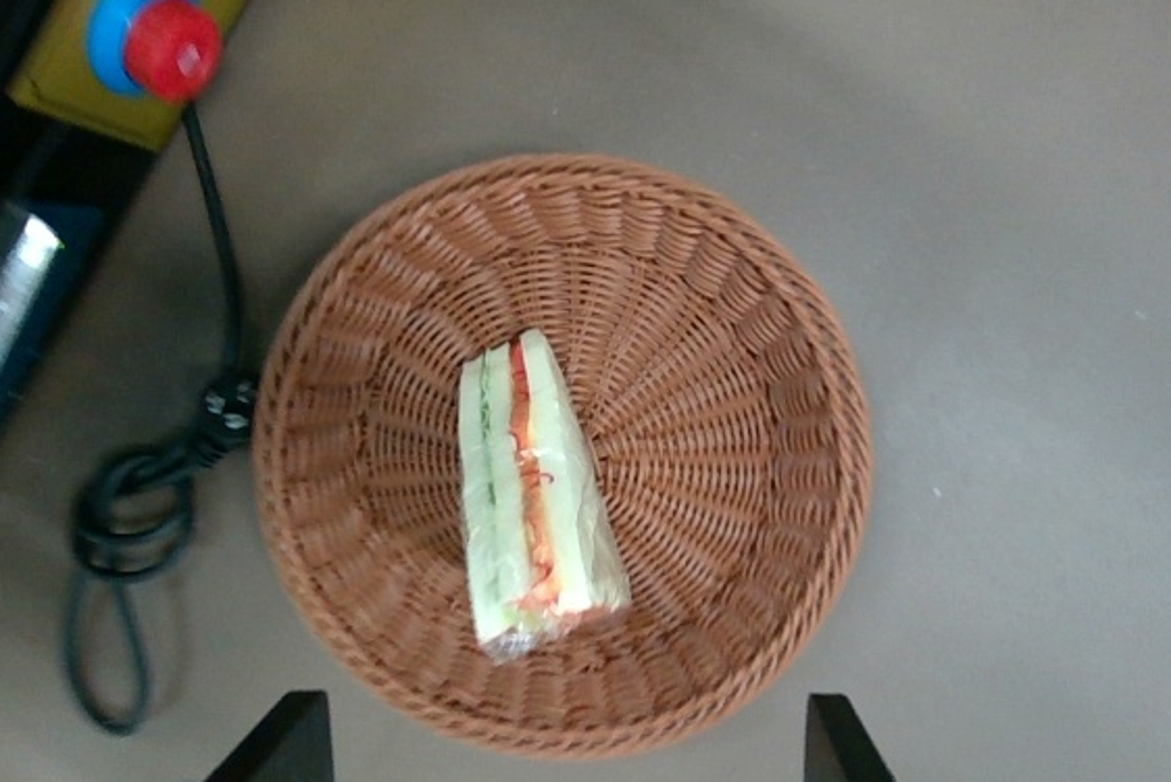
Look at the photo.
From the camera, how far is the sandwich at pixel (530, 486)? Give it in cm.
34.9 centimeters from the camera.
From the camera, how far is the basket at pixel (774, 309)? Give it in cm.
38.5 centimeters from the camera.
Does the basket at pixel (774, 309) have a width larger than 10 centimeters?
Yes.
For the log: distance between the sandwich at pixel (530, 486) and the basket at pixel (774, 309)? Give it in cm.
Looks like 14.3 centimeters.
